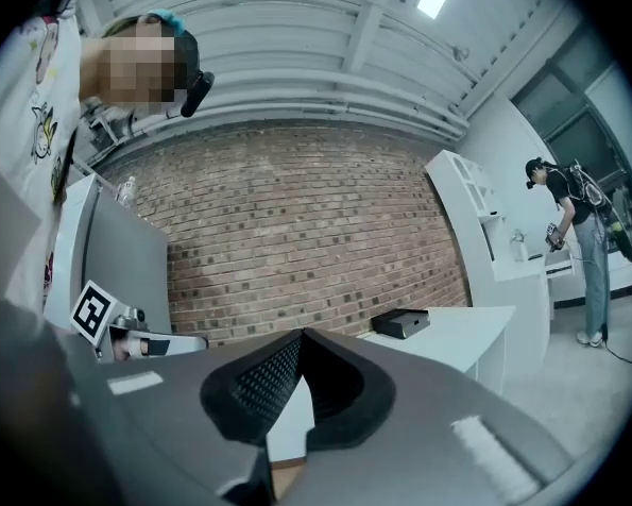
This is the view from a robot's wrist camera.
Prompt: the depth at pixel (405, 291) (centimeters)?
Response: 99.3 cm

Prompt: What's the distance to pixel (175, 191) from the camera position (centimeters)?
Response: 83.8 cm

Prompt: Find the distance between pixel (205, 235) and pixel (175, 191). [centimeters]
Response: 44.7 cm

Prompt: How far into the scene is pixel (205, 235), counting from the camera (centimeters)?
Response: 82.4 cm

